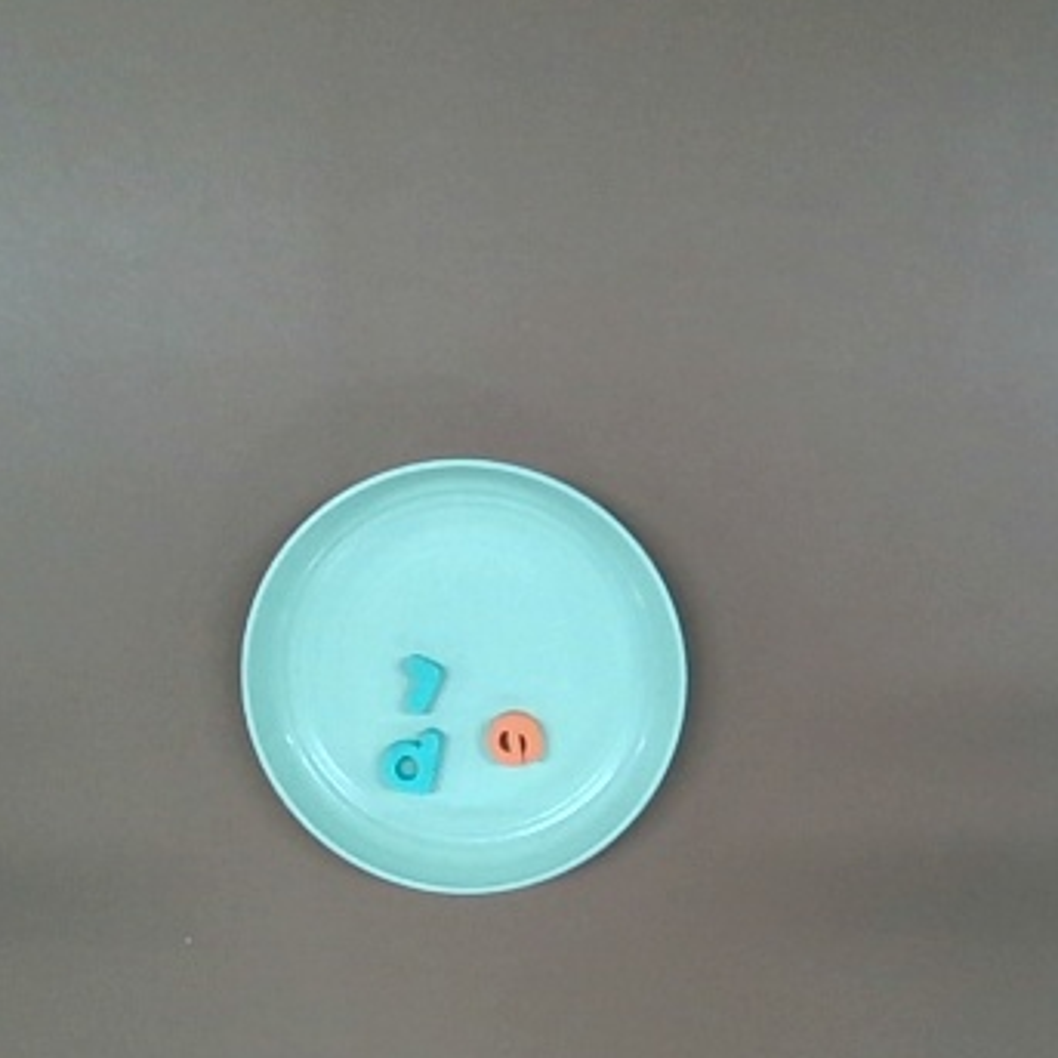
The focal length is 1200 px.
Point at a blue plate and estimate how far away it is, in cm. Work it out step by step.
Pixel: (482, 569)
Endpoints: (242, 677), (686, 677)
Size in the image = 686 − 242 = 444 px
Physical size ≈ 19.9 cm
Depth = focal length × physical size ÷ size in the image = 1200 × 19.9 ÷ 444 = 53.8 cm
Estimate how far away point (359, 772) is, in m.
0.559
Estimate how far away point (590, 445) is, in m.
0.536
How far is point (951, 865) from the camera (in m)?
0.576
